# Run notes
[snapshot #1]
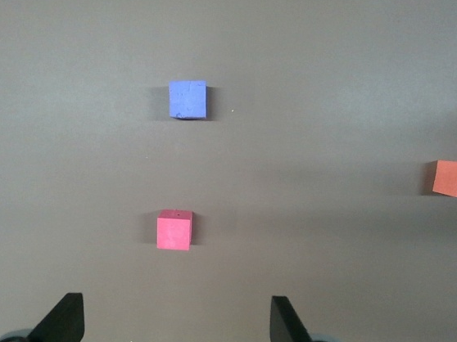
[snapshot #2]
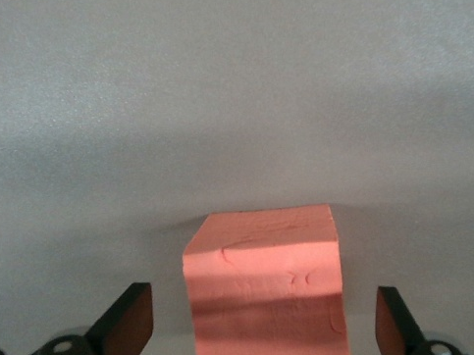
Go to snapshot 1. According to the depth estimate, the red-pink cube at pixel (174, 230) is 58 cm from the camera.
